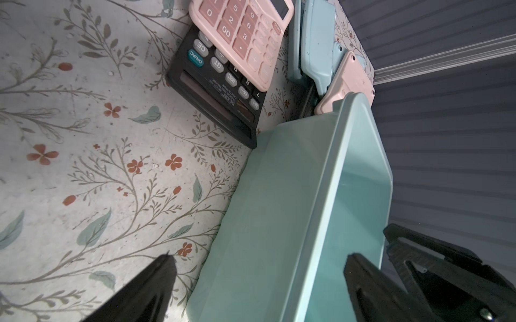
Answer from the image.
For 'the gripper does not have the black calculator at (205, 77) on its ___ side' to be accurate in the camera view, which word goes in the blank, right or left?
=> right
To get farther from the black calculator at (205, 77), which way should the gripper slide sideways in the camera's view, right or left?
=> right
